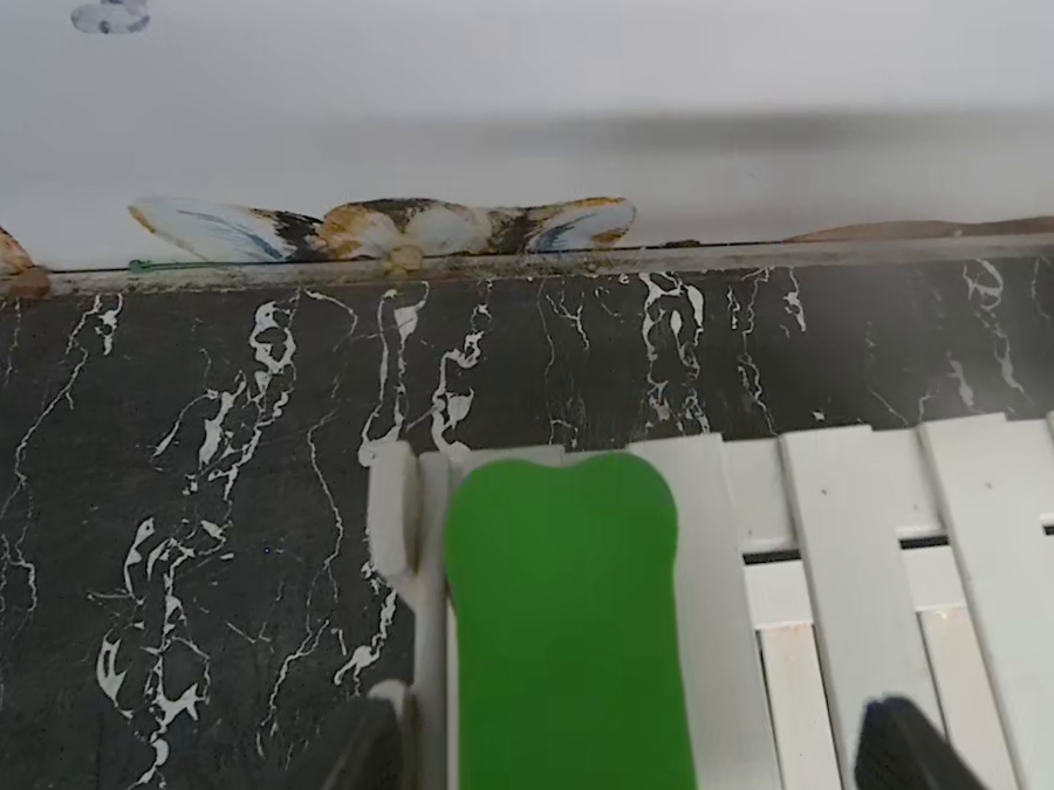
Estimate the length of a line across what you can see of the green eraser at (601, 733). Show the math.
Real size ≈ 3.3 cm
Edge pixels: (459, 733), (689, 733)
Size in the image = 689 − 459 = 230 px
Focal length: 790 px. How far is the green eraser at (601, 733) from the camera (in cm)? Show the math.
Distance = focal length × real size ÷ size in the image = 790 × 3.3 ÷ 230 = 11.3 cm
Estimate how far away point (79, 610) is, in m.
0.38
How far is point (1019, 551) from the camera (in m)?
0.15
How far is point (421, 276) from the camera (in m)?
0.49
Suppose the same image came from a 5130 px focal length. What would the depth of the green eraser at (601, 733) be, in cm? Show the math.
Distance = focal length × real size ÷ size in the image = 5130 × 3.3 ÷ 230 = 73.6 cm
